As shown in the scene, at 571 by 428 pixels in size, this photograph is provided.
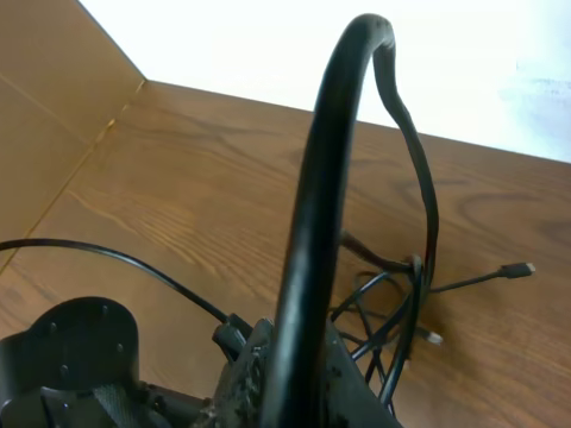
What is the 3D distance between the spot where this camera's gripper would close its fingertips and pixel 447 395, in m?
0.45

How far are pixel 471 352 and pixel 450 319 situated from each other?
0.04m

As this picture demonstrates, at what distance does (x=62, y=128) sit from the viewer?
0.85 meters

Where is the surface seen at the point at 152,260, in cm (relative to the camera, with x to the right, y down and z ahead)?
(-24.1, 8.5, 70.2)

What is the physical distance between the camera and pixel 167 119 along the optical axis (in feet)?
2.87

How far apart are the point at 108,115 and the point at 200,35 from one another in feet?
1.24

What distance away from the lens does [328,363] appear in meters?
0.07

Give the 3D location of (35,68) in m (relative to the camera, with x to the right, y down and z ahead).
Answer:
(-0.505, -0.294, 0.768)

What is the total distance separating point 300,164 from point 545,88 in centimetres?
37.0

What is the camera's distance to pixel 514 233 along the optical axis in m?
0.51

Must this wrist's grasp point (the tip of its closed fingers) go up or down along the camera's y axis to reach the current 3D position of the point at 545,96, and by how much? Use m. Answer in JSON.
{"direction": "up", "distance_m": 0.173}

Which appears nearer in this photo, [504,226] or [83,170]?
[504,226]

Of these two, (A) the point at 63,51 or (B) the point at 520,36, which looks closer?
(B) the point at 520,36

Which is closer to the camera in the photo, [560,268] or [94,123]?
[560,268]

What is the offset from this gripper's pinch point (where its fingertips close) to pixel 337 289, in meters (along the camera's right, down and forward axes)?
(0.075, 0.074, 0.463)

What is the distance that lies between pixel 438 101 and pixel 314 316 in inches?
21.77

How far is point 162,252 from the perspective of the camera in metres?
0.70

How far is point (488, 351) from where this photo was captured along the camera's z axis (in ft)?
1.51

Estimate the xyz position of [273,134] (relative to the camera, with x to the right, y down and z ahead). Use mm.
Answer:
(-24, -151, 738)

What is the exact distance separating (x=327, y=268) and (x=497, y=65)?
48.6cm

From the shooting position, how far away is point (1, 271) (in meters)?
0.84

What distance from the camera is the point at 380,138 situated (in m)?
0.65

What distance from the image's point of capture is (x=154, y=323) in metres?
0.64

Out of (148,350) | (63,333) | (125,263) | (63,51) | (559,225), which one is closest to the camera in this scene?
(63,333)

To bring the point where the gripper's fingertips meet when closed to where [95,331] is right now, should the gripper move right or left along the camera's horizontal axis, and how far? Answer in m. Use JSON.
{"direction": "left", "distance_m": 0.107}

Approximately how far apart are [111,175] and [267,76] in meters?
0.42

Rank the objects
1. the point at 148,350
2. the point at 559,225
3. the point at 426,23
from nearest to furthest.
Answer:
the point at 426,23
the point at 559,225
the point at 148,350
